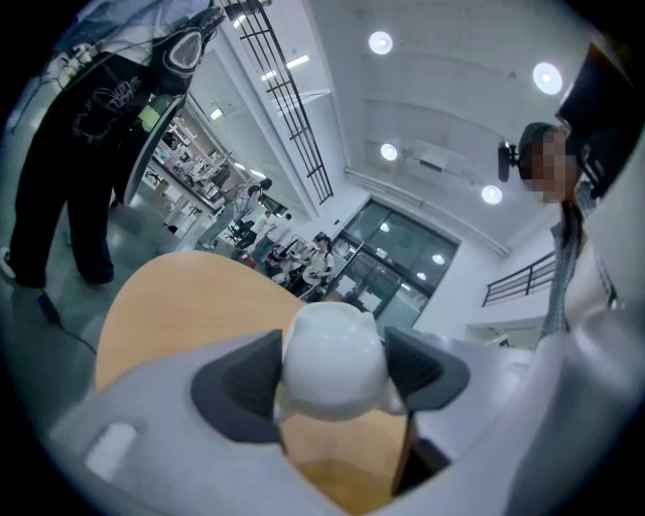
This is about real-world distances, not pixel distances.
How far is the spot at pixel 376,198 from the spot at pixel 338,228?
about 4.9 ft
Compute the depth of the spot at pixel 338,228 in camera coordinates.
about 13.3 ft
Range to the spot at pixel 438,304?
about 8.8 ft
How far from the camera would you say the spot at pixel 242,255 is?
about 6.5 ft
Give me the depth of the spot at pixel 436,294.
about 9.2 ft
I need to know which of the spot at pixel 376,198 and the spot at pixel 304,128 is farther from the camera.
the spot at pixel 376,198
